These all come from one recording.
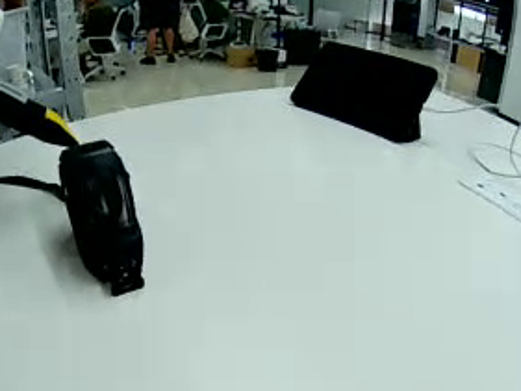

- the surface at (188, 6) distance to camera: 474 centimetres.
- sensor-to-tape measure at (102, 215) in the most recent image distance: 25 centimetres.
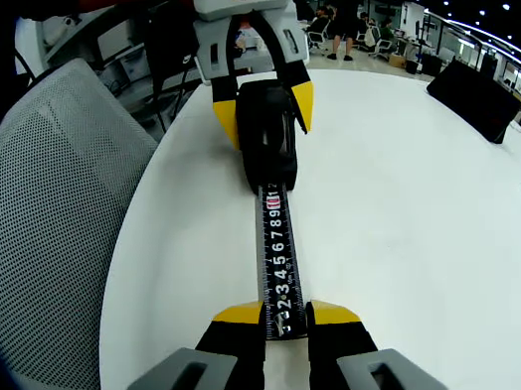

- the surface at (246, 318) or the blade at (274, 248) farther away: The blade at (274, 248).
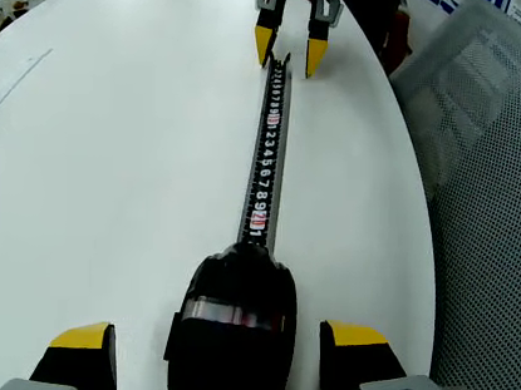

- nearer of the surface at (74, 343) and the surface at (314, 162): The surface at (74, 343).
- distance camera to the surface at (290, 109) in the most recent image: 26 centimetres.
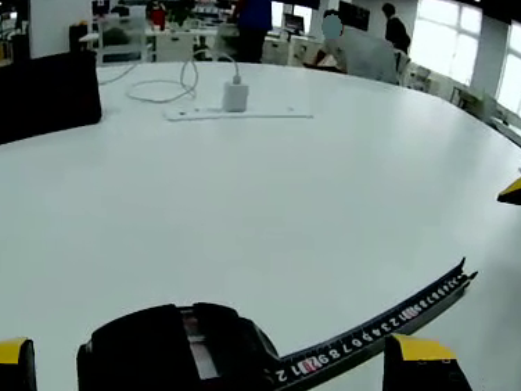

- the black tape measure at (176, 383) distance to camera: 8 centimetres.
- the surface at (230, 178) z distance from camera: 34 centimetres.
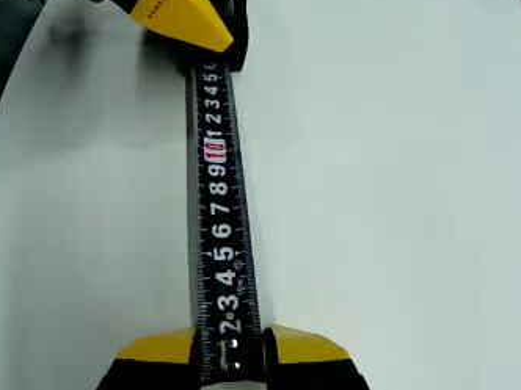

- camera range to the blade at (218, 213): 13 centimetres.
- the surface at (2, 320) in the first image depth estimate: 21 centimetres.
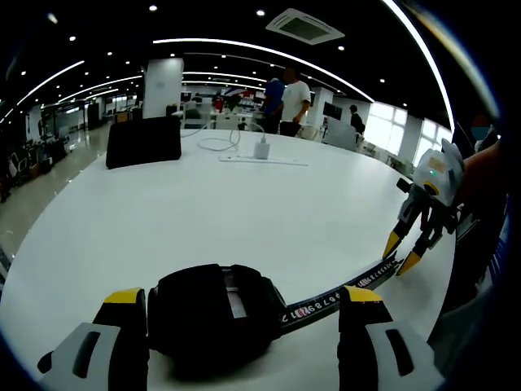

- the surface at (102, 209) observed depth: 22 centimetres.
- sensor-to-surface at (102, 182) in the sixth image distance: 29 centimetres.
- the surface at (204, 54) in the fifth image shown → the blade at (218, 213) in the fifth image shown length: 10 centimetres.
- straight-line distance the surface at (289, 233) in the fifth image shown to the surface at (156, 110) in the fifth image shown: 10 centimetres.
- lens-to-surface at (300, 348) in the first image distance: 22 centimetres.
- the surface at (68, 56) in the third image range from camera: 31 centimetres.
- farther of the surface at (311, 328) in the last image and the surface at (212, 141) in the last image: The surface at (212, 141) in the last image.
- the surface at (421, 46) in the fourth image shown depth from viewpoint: 496 centimetres.
